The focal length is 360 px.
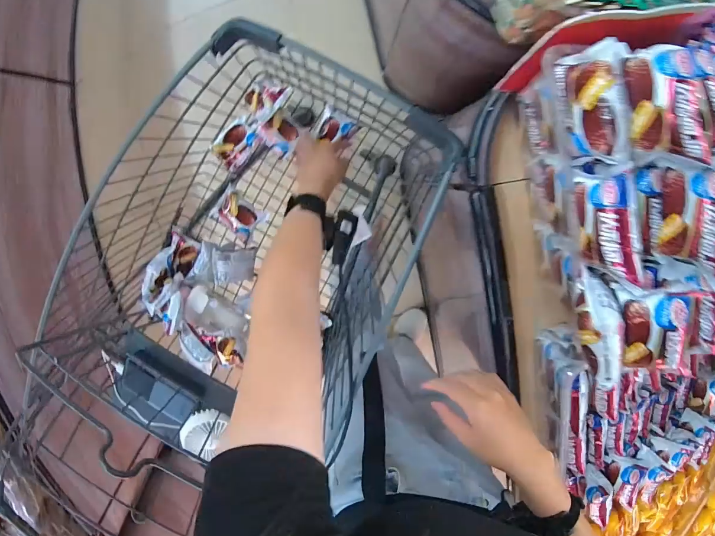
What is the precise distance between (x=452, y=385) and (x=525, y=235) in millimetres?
216

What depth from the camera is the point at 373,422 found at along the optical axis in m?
0.504

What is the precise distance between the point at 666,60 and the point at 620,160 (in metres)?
0.091

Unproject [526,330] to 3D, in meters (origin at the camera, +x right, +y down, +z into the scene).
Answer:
(0.231, 0.085, 0.455)

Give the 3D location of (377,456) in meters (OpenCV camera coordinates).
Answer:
(0.020, 0.250, 0.439)

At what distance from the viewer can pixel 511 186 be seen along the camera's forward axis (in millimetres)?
406

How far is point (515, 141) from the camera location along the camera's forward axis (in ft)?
1.270

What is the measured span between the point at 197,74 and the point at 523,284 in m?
0.536

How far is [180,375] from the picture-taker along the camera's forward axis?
0.471 m

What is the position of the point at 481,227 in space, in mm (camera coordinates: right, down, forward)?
(154, -53, 437)

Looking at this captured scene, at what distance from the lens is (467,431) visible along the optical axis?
305 mm

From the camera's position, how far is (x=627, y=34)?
0.203m

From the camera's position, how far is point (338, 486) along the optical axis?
0.419 meters

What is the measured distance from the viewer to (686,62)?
13.9 centimetres

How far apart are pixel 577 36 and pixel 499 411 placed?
13.75 inches

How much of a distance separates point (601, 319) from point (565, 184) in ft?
0.419

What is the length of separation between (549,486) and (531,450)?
0.047 m

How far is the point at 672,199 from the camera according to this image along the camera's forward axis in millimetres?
201
